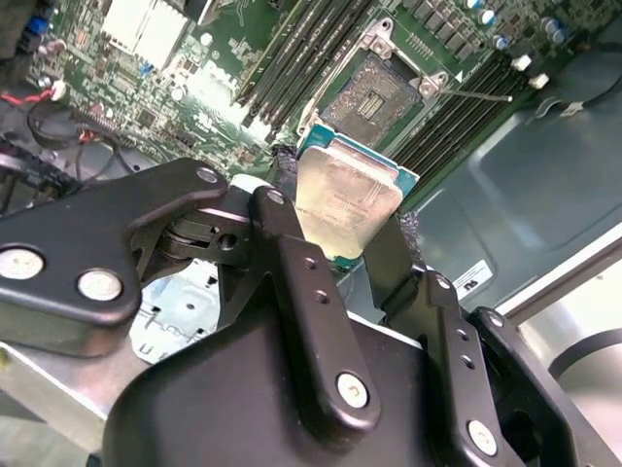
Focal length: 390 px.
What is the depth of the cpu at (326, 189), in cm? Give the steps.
Physical size: about 4.0 cm
Endpoints: (296, 171), (383, 223)
Size in the image = sqrt((383 - 296)^2 + (223 - 171)^2) = 101 px
Distance from the camera = focal length * physical size / size in the image = 390 * 4.0 / 101 = 15.4 cm
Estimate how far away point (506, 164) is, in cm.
27.7
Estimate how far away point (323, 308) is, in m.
0.076
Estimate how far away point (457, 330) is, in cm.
9.5
